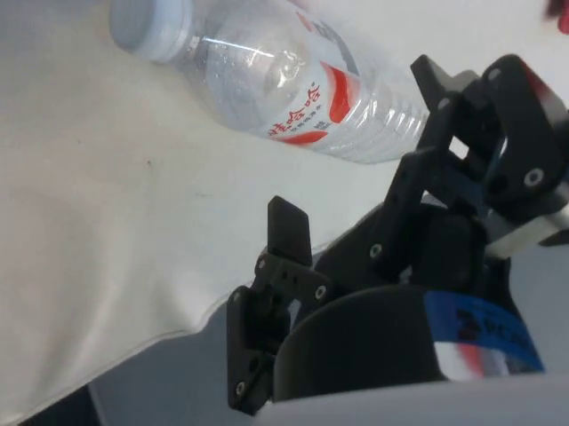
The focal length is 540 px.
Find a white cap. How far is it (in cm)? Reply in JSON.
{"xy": [148, 28], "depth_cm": 20.4}
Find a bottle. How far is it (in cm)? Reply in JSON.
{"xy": [269, 68], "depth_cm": 23.8}
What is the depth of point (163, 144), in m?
0.34
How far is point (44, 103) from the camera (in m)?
0.27
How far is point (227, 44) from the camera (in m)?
0.23
